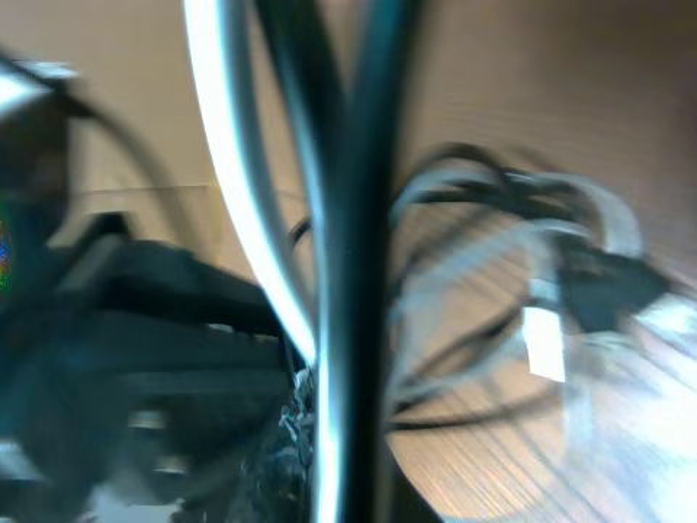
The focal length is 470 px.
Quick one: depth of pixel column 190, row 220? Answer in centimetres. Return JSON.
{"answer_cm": 92.6}
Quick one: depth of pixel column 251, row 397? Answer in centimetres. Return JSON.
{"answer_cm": 11.6}
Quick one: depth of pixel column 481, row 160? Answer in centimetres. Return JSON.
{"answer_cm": 29.0}
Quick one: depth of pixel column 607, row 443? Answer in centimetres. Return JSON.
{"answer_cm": 22.9}
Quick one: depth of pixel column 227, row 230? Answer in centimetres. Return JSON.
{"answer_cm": 96.1}
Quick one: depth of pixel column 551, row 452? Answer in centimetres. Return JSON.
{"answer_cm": 25.9}
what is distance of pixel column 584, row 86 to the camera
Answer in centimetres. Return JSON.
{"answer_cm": 22.7}
